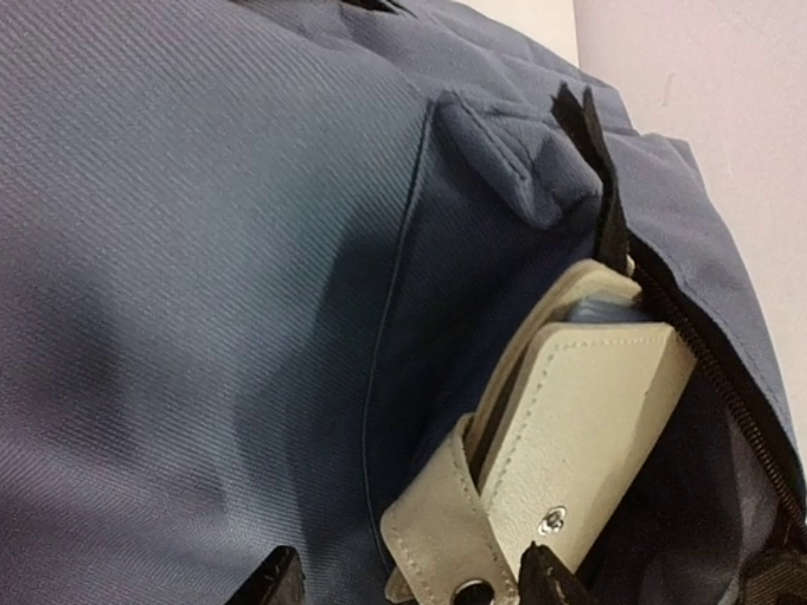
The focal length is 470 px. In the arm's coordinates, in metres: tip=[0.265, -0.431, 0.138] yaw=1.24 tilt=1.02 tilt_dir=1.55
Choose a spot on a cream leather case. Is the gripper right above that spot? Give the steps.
Cream leather case: pixel (539, 466)
Spot straight below the gripper: (396, 555)
Error right in the image ≈ 0.022 m
Error up in the image ≈ 0.019 m
Image right, in the arm's axes = (cos(yaw), sin(yaw)) = (cos(1.24), sin(1.24)) = (0.325, 0.946)
Image up, in the arm's axes = (-sin(yaw), cos(yaw)) = (-0.946, 0.325)
Move = error right × image right + error up × image up = 0.022 × (0.325, 0.946) + 0.019 × (-0.946, 0.325) = (-0.011, 0.027) m
Target = tip + move = (0.265, -0.431) + (-0.011, 0.027) = (0.254, -0.404) m
Distance to move = √((-0.011)² + 0.027²) = 0.029 m
Lined up (within 0.02 m)? 0.029 ≥ 0.02, so no
